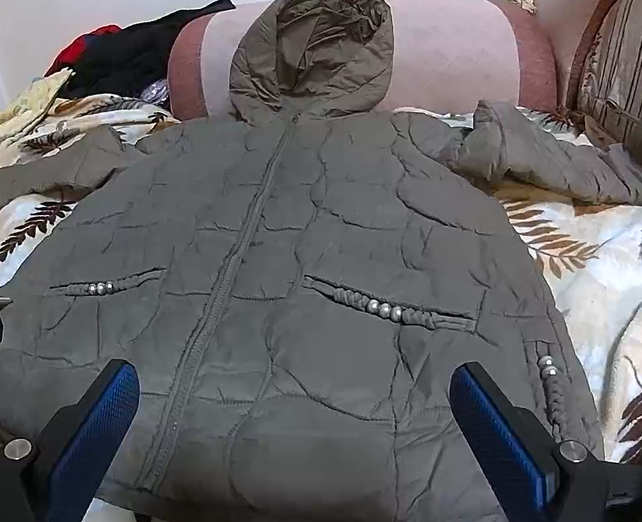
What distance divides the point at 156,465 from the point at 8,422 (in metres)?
0.135

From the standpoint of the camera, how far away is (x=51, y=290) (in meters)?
0.341

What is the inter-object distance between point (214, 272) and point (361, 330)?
141mm

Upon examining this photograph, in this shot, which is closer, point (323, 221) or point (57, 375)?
point (57, 375)

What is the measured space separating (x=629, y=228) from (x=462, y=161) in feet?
0.773

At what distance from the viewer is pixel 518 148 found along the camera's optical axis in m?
0.426

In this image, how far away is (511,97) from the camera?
685 mm

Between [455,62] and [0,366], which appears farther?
[455,62]

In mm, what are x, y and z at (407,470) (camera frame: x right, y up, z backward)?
(51, -120, -207)

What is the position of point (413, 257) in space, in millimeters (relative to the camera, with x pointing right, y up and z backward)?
(81, 3, -349)

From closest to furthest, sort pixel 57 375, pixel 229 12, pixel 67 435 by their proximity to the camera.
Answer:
pixel 67 435 → pixel 57 375 → pixel 229 12

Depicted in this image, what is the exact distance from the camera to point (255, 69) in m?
0.614

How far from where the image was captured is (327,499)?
19.8 centimetres

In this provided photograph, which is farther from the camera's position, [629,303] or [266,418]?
[629,303]

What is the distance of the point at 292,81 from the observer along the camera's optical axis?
66.8cm

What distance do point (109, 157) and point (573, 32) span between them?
0.894 metres

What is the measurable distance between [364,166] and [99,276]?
1.086ft

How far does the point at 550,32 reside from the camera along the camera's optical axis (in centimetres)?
67.7

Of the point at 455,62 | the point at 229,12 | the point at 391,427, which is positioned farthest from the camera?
the point at 229,12

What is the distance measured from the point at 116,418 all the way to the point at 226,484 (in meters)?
0.140

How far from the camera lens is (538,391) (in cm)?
23.0

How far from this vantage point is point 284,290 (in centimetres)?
32.6

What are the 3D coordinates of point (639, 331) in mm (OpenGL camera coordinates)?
(277, -63, -268)
